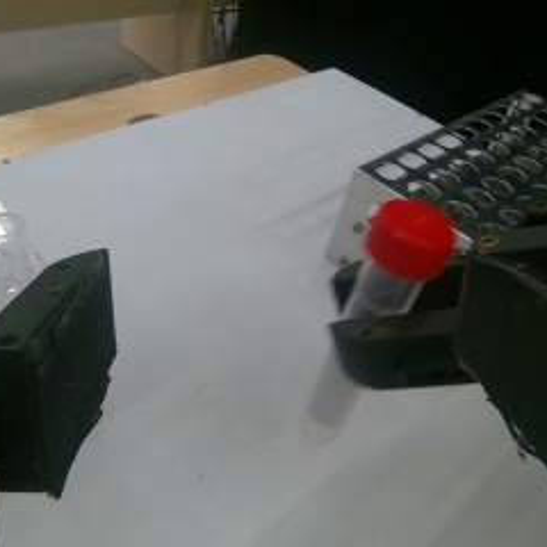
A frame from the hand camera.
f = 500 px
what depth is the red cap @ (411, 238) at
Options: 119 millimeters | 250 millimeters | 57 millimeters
119 millimeters
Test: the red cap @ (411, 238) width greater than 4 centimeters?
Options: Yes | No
No
